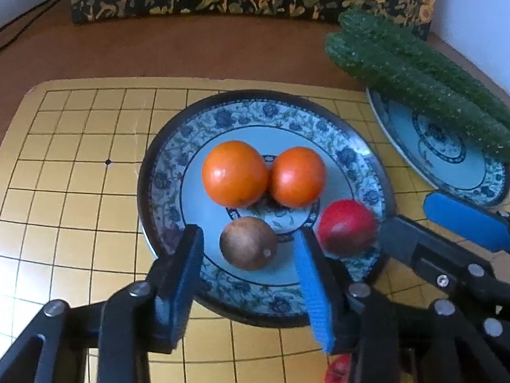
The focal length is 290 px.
In the camera image, which one lacks the other on its right side: the red fruit at x=347, y=227 or the brown fruit at x=247, y=240? the red fruit
Shove the brown fruit at x=247, y=240 away from the red fruit at x=347, y=227: does it go left or right in this picture? left
